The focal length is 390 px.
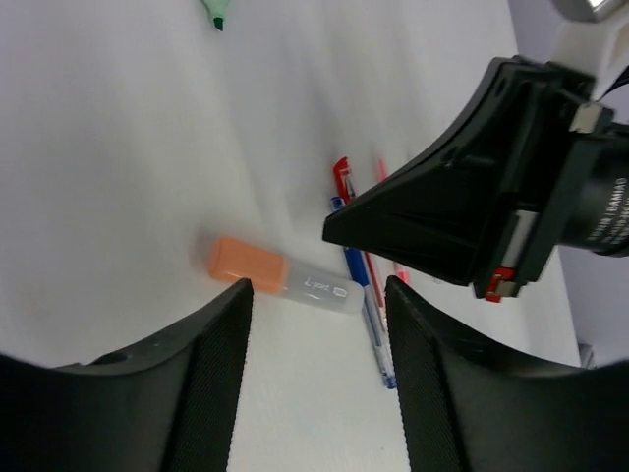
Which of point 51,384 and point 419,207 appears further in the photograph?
point 419,207

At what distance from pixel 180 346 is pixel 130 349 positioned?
0.036 ft

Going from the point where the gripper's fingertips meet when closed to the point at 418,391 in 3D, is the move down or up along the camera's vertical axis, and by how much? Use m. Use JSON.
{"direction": "down", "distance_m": 0.020}

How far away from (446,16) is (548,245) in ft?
1.249

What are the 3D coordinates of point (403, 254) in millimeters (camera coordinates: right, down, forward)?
(44, 9, 203)

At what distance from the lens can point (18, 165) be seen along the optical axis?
15.7 centimetres

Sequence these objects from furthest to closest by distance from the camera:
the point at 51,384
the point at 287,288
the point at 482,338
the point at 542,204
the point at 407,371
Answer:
the point at 287,288 > the point at 542,204 > the point at 407,371 > the point at 482,338 > the point at 51,384

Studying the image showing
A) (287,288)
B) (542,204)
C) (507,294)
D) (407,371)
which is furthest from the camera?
(287,288)

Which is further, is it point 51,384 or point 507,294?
point 507,294

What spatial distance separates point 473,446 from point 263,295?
17.5 cm

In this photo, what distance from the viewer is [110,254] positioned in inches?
6.95

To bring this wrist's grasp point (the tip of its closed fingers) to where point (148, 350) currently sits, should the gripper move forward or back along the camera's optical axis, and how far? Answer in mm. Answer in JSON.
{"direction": "back", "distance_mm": 68}

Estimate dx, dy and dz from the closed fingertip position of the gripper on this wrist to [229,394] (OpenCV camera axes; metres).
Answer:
(-0.025, 0.028, -0.036)

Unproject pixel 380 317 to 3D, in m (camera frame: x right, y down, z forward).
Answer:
(0.047, 0.062, 0.300)

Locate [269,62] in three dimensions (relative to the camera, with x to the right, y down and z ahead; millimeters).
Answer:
(-33, -115, 252)

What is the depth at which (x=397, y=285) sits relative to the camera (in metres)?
0.130

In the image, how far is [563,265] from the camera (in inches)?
26.83

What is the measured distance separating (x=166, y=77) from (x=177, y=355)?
0.175m

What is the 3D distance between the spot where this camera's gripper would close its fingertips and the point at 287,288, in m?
0.084

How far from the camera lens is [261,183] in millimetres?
238

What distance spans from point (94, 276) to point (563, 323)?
663 mm

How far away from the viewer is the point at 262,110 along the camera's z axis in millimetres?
244

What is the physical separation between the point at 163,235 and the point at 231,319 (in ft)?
0.318

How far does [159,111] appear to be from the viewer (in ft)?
0.654

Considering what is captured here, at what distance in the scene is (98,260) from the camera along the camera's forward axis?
0.568 ft

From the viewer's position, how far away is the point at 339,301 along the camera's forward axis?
0.861 feet
